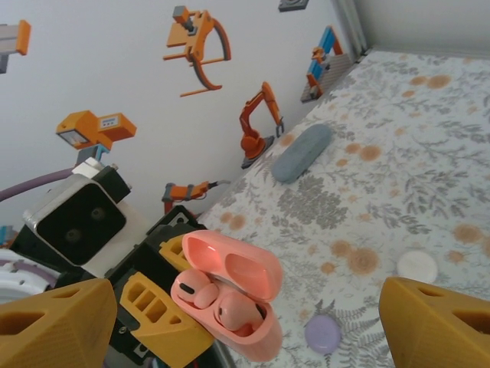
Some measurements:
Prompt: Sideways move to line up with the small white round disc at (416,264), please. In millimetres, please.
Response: Right 228 millimetres.

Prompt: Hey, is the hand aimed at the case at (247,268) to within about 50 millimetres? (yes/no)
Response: Yes.

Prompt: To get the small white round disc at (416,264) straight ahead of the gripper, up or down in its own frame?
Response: Down.

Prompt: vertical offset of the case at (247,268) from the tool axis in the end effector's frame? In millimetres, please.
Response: Down 21 millimetres.

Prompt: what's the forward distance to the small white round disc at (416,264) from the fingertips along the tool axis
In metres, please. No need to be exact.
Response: Roughly 0.24 metres.

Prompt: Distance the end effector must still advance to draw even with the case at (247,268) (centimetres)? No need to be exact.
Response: Roughly 3 centimetres.

